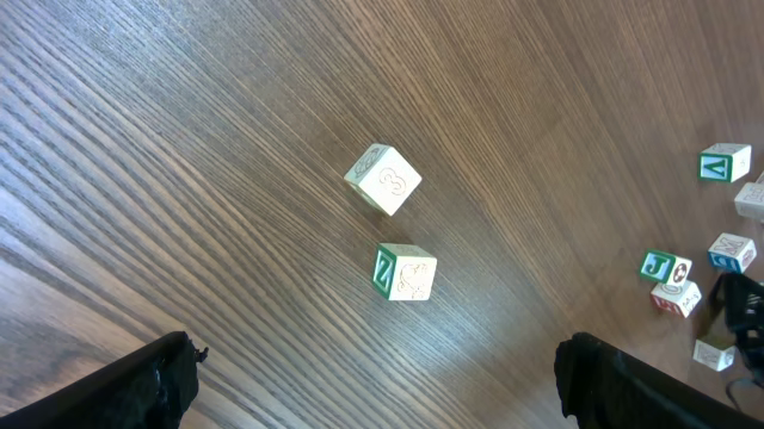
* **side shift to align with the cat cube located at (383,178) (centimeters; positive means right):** 0.1
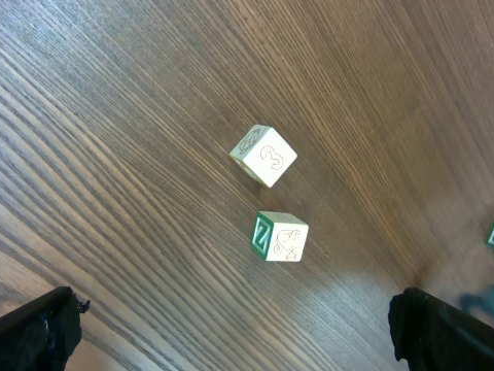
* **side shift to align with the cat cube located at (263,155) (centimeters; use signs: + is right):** 1.6
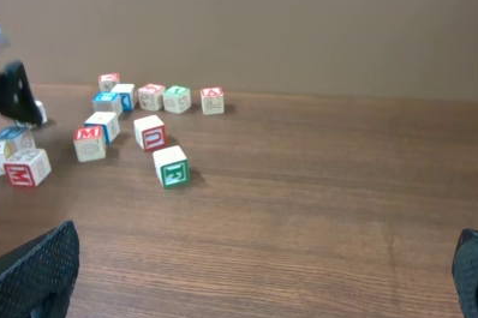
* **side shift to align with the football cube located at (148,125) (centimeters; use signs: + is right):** -14.8
